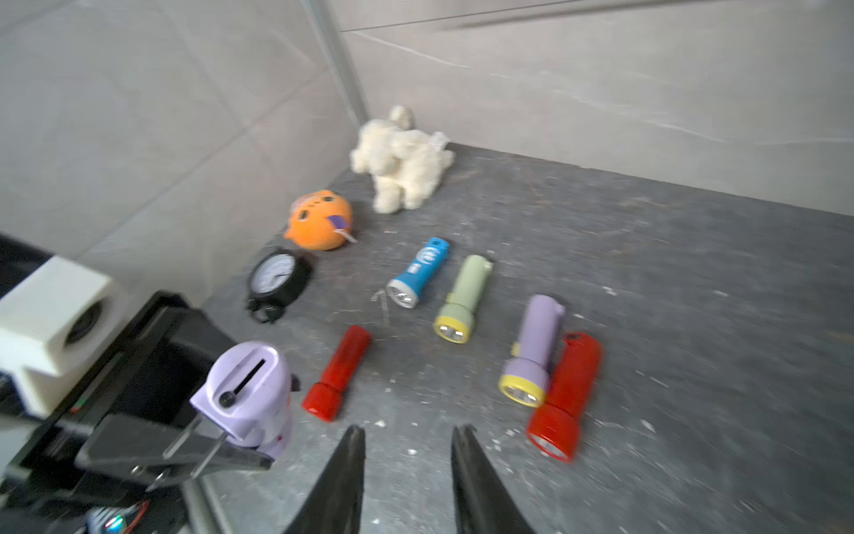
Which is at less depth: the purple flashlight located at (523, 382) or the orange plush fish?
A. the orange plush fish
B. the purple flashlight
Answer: B. the purple flashlight
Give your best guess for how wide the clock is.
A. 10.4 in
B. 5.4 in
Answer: B. 5.4 in
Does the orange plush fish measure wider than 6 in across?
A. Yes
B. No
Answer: B. No
